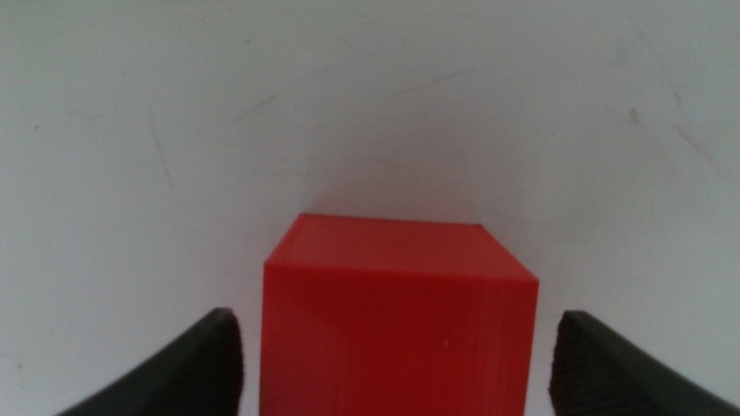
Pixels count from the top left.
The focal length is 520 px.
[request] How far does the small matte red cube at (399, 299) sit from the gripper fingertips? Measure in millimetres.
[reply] Something like 25 mm.
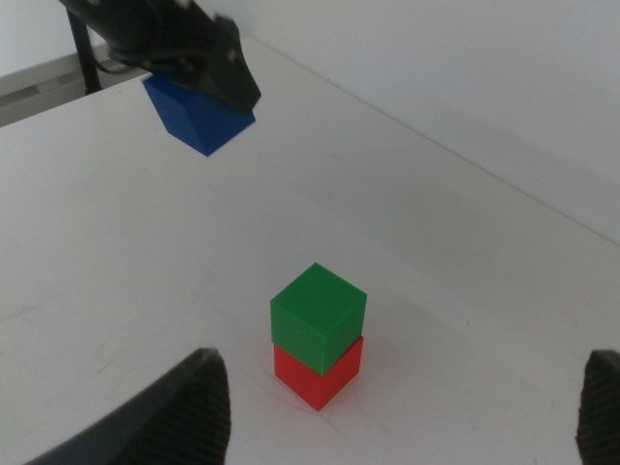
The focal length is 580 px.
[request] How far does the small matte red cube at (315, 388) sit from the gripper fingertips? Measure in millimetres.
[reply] Something like 357 mm.
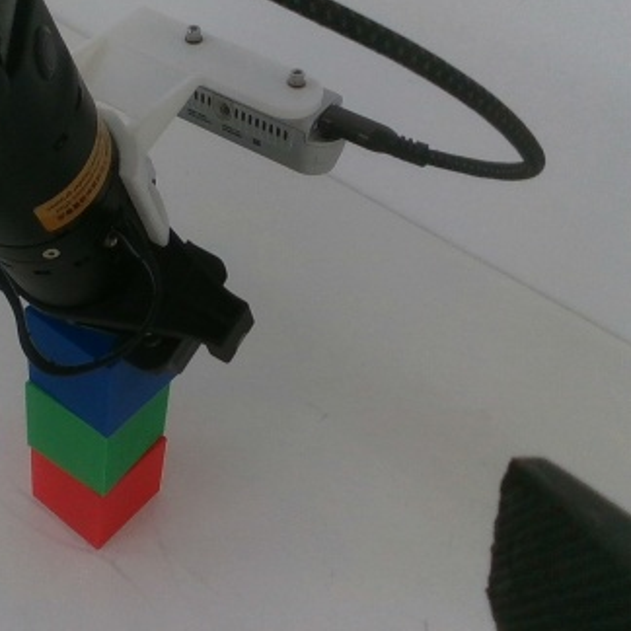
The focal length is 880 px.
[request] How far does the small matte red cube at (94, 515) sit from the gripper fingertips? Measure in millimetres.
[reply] Something like 356 mm.
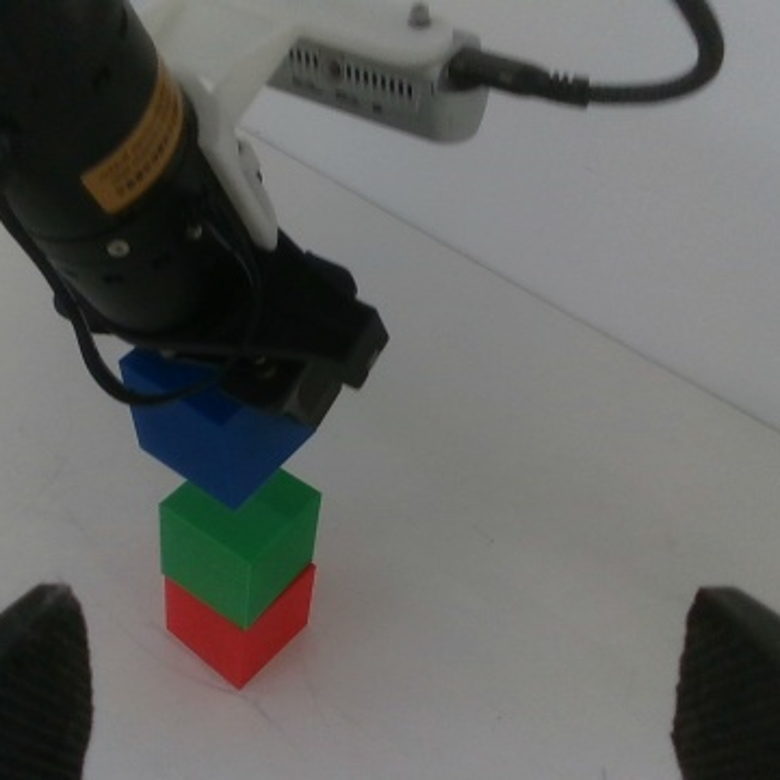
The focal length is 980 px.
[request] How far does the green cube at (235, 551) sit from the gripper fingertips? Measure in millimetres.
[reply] Something like 294 mm.
